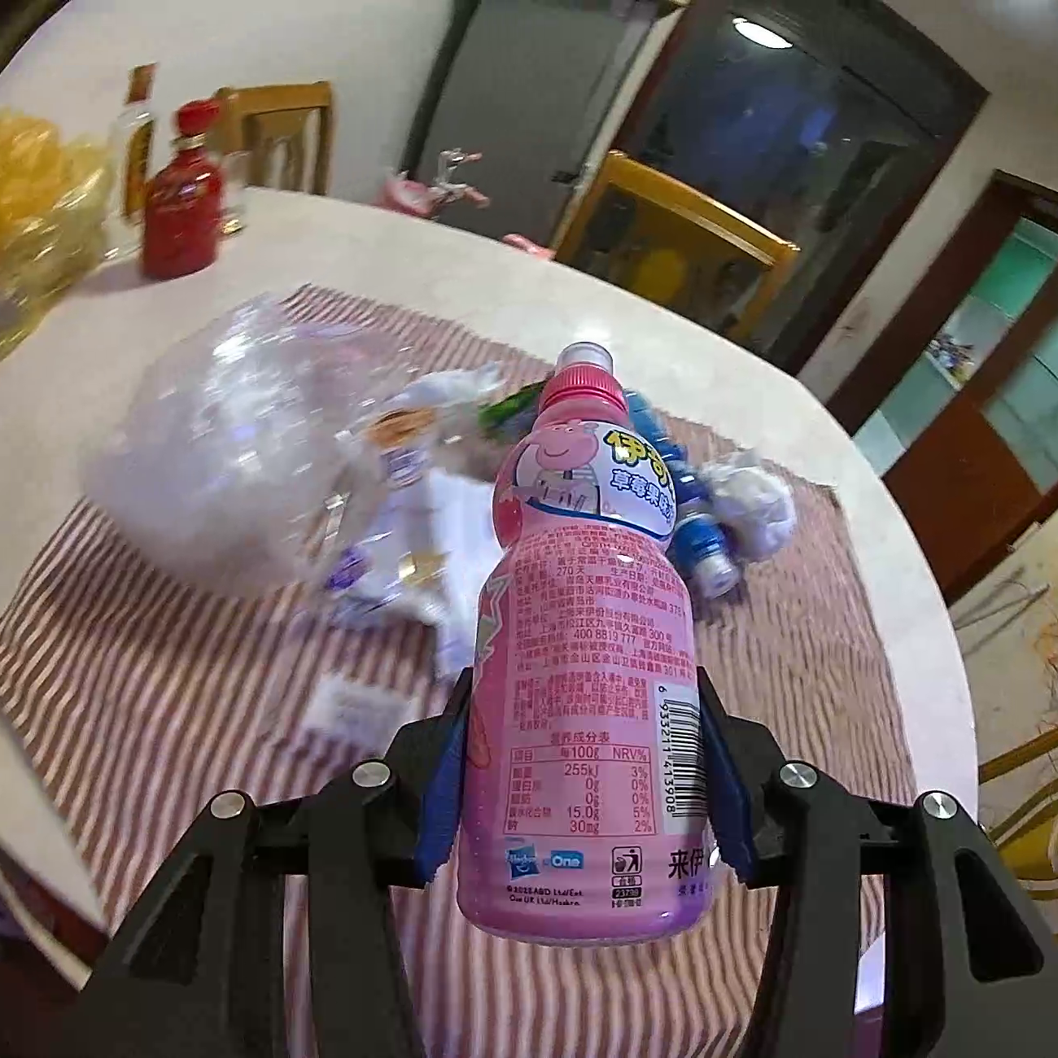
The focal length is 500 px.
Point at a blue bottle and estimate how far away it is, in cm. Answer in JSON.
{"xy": [698, 530], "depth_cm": 29.3}
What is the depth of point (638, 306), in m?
0.658
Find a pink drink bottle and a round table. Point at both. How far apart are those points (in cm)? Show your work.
Pink drink bottle: pixel (584, 644), depth ≈ 9.2 cm
Round table: pixel (896, 526), depth ≈ 57.2 cm
Gap across the image ≈ 42.0 cm
Depth gap = 57.2 − 9.2 = 48.0 cm
Total distance = √(gap across the image² + depth gap²) = √(42.0² + 48.0²) = 63.8 cm
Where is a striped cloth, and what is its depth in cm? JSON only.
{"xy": [177, 676], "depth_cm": 16.8}
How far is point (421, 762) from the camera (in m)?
0.081
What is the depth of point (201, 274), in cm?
34.7
